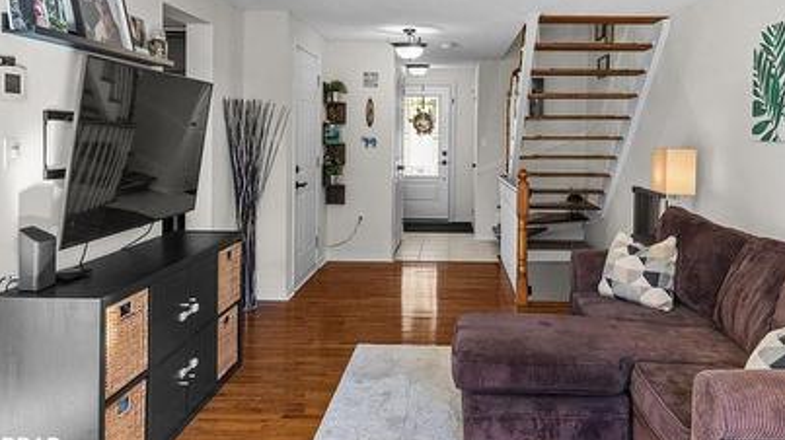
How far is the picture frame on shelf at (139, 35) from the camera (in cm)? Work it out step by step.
Edge pixels: (136, 15), (140, 51)
Physical size ≈ 18.9 cm
Size in the image = √((140 - 136)² + (51 - 15)²) = 36 px
Focal length ≈ 620 px
Distance from the camera = focal length · physical size / size in the image = 620 · 18.9 / 36 = 325.5 cm
